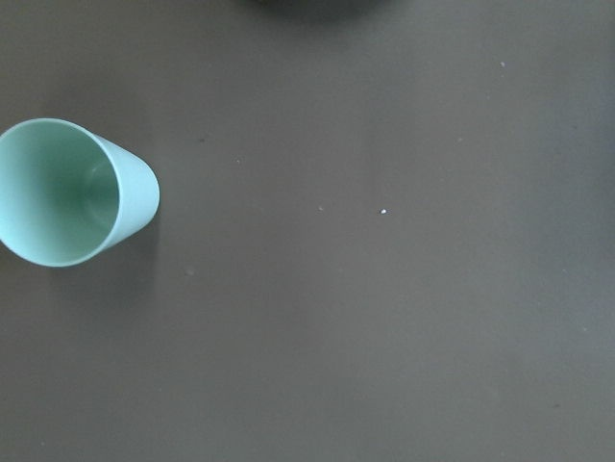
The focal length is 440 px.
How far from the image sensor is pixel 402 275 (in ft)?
1.02

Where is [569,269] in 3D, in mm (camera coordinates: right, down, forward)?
(181, 27, 308)

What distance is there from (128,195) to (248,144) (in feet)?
0.30

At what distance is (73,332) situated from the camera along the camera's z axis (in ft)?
1.06

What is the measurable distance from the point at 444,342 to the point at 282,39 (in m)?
0.24

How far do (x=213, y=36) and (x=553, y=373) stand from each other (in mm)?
335

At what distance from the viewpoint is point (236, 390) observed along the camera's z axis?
1.059 ft

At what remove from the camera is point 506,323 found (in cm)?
31.3

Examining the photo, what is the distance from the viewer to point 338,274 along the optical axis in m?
0.31

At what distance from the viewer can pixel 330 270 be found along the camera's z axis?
12.36 inches

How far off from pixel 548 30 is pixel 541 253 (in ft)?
0.49

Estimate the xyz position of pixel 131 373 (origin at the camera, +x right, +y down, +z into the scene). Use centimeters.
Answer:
(-13.0, 10.5, 32.4)

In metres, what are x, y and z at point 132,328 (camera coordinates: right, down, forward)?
(-0.128, 0.072, 0.322)

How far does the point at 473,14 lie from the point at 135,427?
376 mm

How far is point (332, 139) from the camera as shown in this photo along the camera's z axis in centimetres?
30.7

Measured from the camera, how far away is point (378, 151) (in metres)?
0.31

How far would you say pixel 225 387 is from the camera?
32.3cm

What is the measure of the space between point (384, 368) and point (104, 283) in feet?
0.69
